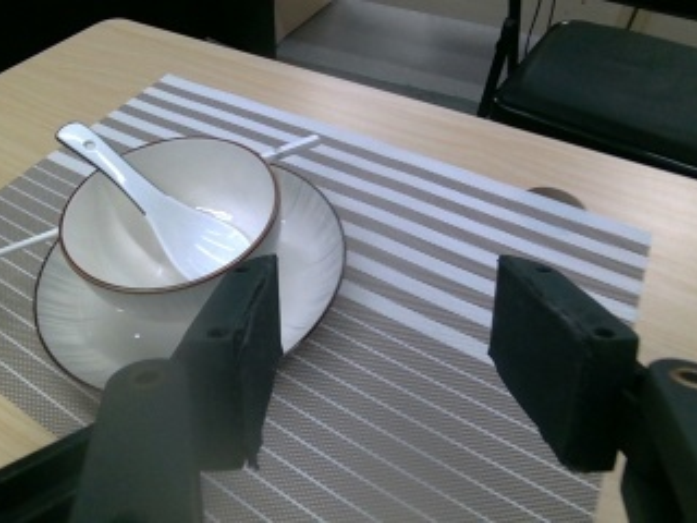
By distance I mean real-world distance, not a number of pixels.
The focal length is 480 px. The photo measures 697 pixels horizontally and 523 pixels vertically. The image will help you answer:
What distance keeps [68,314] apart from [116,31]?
0.414 m

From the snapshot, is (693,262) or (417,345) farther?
(693,262)

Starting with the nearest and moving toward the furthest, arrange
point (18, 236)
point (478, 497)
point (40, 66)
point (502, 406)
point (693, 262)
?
point (478, 497) → point (502, 406) → point (693, 262) → point (18, 236) → point (40, 66)

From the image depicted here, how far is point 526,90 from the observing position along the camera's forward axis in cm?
84.6

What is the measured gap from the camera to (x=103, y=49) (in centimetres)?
51.6

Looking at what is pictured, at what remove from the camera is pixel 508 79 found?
0.881 m

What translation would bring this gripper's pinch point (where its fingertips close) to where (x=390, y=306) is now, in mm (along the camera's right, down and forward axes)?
(18, 21, 180)

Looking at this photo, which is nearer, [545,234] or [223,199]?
[223,199]

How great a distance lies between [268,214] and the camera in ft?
0.869

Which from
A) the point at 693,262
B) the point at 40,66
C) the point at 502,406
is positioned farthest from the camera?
the point at 40,66

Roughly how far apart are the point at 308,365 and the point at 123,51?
437 millimetres

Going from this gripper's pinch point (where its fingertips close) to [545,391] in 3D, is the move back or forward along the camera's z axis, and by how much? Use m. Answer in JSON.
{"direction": "back", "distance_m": 0.032}

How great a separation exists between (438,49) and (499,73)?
3.401 feet

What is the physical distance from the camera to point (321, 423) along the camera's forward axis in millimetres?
248

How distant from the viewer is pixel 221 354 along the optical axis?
70 mm

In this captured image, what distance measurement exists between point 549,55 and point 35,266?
3.079 ft

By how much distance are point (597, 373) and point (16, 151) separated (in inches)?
18.77

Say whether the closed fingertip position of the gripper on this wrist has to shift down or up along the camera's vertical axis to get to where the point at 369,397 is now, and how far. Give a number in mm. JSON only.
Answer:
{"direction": "down", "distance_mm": 68}

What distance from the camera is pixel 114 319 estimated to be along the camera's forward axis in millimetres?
282

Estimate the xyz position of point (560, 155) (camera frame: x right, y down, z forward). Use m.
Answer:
(0.171, -0.085, 0.382)

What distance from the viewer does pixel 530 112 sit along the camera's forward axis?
2.746 ft

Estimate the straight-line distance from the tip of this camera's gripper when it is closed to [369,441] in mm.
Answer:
155

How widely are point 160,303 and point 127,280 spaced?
0.074 m

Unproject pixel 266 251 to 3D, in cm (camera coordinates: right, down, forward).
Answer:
(-4.2, -0.5, 24.2)

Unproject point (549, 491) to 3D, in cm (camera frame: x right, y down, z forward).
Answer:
(9.6, 11.0, 22.5)

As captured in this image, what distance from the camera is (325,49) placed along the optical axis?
6.033ft

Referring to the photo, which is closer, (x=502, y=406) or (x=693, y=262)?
(x=502, y=406)
